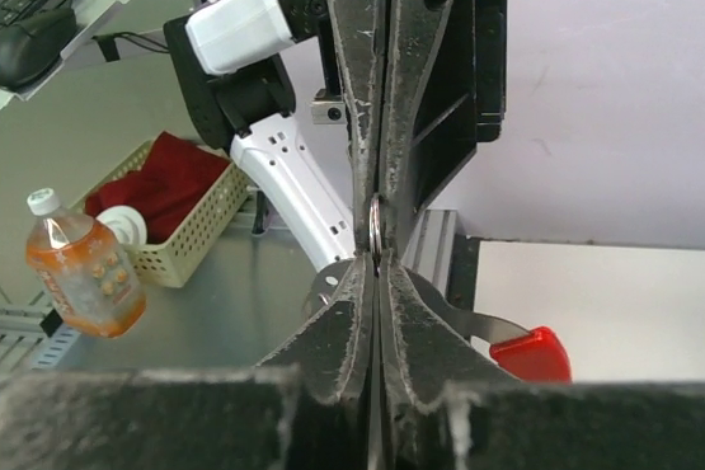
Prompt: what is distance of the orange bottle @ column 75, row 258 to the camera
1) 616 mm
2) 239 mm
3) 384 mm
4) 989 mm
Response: 1

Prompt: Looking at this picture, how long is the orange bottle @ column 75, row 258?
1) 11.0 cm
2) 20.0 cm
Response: 2

